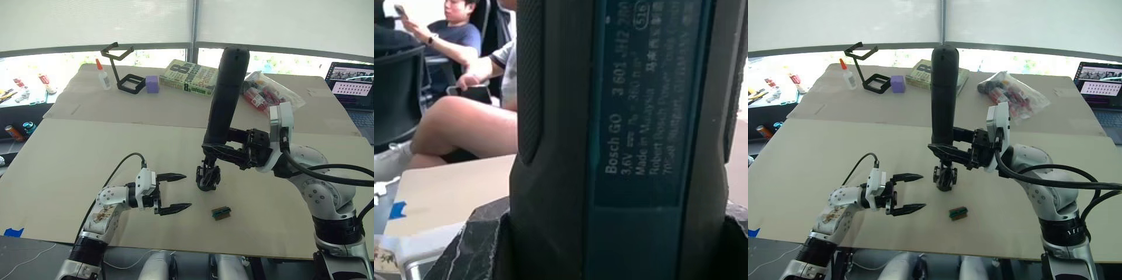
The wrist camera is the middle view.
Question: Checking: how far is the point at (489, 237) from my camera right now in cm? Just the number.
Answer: 7

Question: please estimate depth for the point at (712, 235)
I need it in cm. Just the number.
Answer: 7

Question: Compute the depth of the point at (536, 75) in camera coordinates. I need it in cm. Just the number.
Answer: 6

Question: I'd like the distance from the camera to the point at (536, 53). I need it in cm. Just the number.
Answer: 6

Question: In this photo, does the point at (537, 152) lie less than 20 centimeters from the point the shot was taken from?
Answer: Yes

